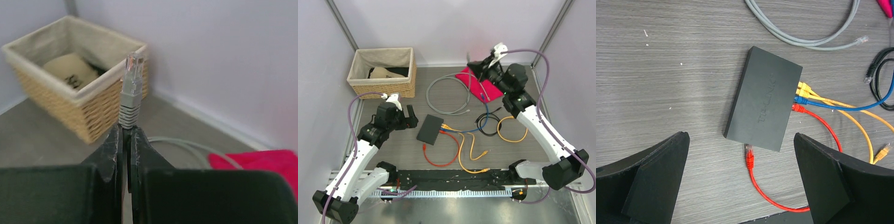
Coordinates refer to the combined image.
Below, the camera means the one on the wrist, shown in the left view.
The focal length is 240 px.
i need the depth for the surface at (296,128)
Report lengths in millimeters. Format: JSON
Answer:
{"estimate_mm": 553}
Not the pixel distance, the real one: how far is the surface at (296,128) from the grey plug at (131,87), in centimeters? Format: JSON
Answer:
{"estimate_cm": 54}
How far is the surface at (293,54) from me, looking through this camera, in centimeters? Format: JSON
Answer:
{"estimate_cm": 46}
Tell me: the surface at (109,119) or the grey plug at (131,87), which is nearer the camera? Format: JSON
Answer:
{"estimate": "grey plug at (131,87)"}
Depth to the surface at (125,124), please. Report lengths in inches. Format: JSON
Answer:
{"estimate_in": 5}
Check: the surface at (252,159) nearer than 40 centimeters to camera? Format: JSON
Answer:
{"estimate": false}
